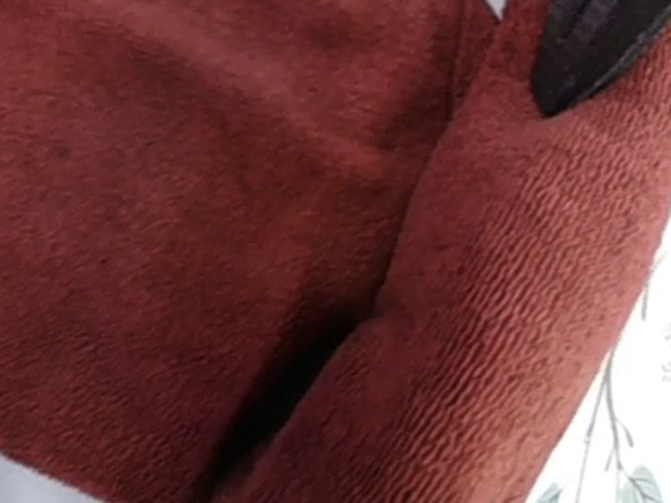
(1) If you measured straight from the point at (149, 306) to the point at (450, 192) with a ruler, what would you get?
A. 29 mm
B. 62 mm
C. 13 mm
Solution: B
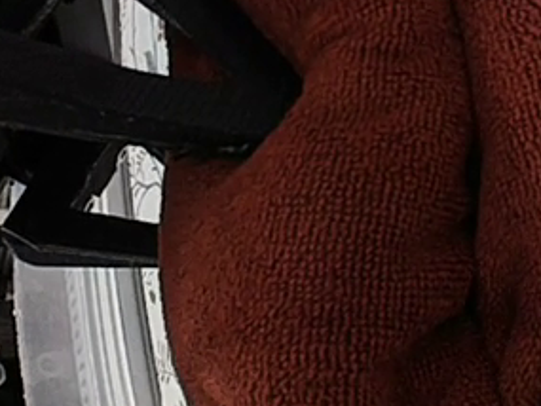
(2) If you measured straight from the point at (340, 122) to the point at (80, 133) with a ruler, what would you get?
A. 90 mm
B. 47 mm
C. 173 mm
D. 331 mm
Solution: B
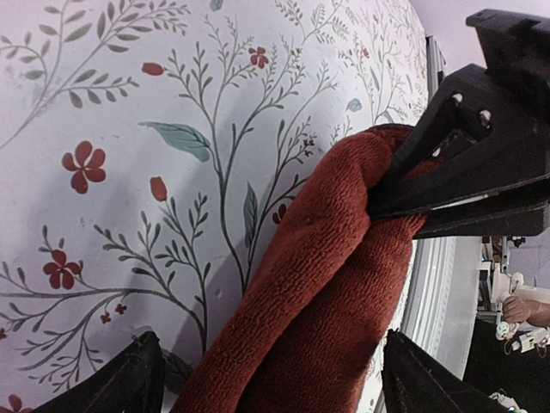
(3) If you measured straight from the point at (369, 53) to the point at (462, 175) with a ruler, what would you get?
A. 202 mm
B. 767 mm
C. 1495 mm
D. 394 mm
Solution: A
